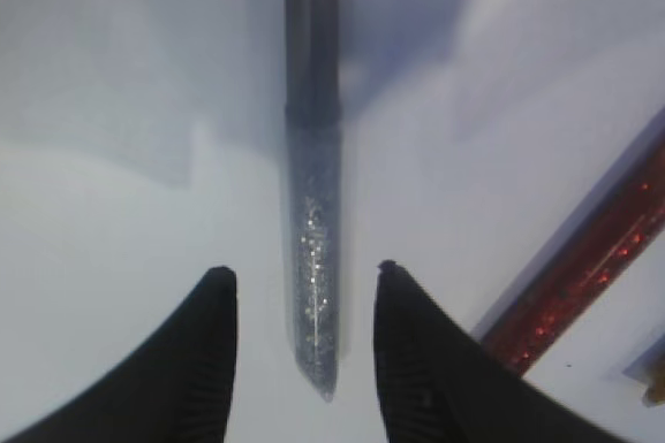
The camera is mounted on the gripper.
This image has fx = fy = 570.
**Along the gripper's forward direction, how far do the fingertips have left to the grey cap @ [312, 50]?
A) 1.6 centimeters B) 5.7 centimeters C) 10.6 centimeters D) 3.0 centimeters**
D)

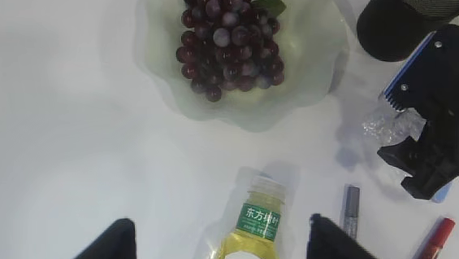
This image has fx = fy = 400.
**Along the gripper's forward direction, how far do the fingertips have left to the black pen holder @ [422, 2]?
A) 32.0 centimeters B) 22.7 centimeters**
A)

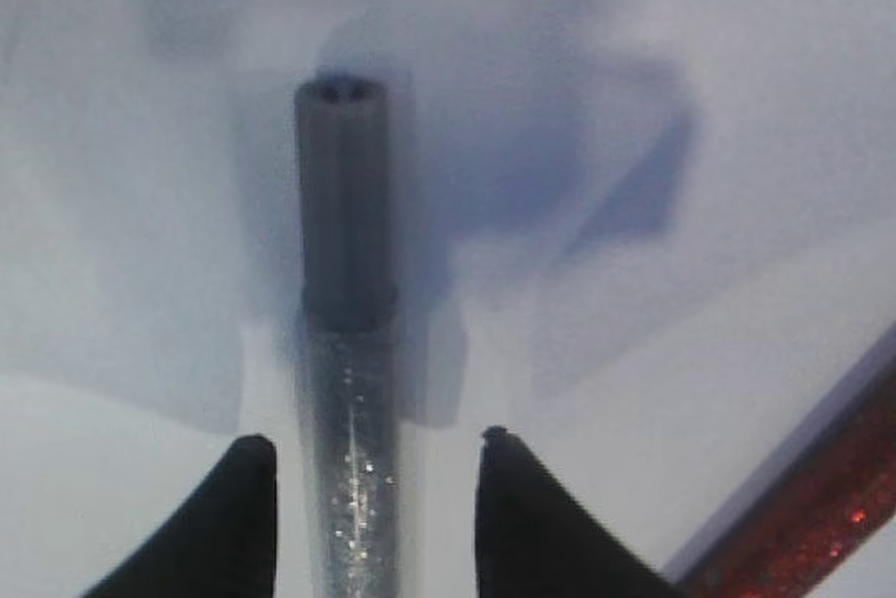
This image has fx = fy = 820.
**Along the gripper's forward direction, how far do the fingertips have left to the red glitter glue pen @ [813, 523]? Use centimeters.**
1.8 centimeters

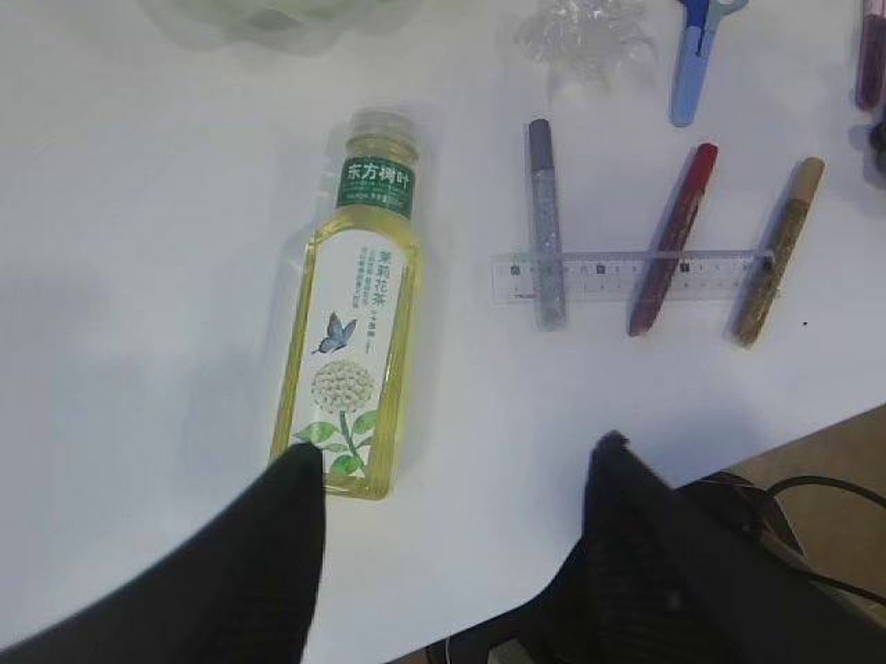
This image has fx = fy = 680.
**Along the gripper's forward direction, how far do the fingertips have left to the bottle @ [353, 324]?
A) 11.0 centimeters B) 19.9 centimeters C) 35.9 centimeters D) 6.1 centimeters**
B)

